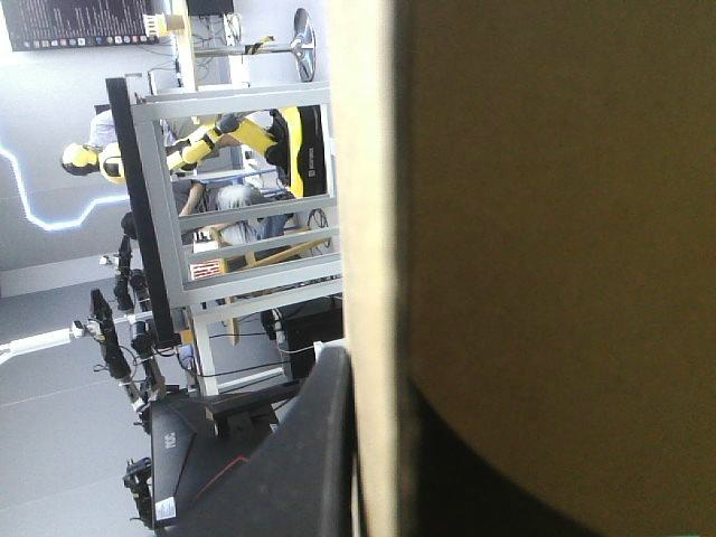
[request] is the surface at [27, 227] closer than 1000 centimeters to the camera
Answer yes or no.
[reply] yes
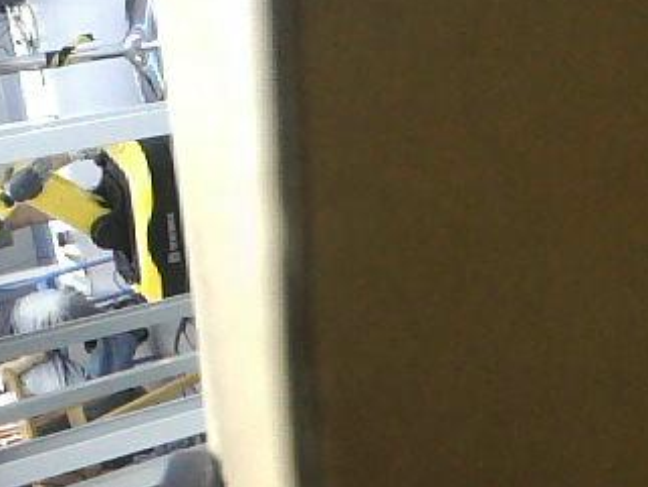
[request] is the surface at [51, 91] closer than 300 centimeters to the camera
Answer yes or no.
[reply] no
